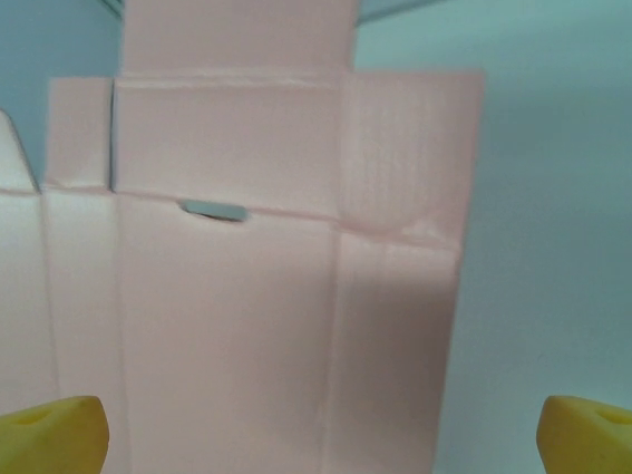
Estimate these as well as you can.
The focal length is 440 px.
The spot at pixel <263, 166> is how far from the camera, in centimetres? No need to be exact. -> Approximately 15 cm
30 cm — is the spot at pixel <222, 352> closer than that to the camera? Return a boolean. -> True
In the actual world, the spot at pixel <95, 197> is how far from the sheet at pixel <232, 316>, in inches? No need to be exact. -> Approximately 3 in
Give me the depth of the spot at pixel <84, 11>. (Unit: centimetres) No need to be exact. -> Approximately 72 cm
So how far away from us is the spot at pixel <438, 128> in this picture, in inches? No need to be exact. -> Approximately 5 in
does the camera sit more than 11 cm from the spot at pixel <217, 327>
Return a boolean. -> True
